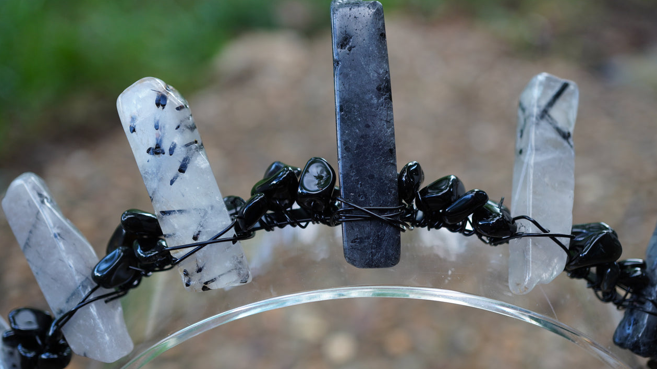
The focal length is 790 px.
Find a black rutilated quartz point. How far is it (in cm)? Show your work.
Position in the image: (365, 128)
Edges: (356, 1), (374, 266)
Span in the image = √((374 − 356)² + (266 − 1)²) = 266 px
Real span ≈ 5.0 cm
Distance from the camera = focal length × real span ÷ span in the image = 790 × 5.0 ÷ 266 = 14.8 cm
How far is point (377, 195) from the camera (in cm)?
15.0
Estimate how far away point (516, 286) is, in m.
0.154
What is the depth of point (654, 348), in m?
0.159
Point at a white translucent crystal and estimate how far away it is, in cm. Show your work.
Position in the image: (542, 180)
Edges: (530, 290), (551, 76)
Span in the image = √((551 − 530)² + (290 − 76)²) = 215 px
Real span ≈ 4.2 cm
Distance from the camera = focal length × real span ÷ span in the image = 790 × 4.2 ÷ 215 = 15.4 cm
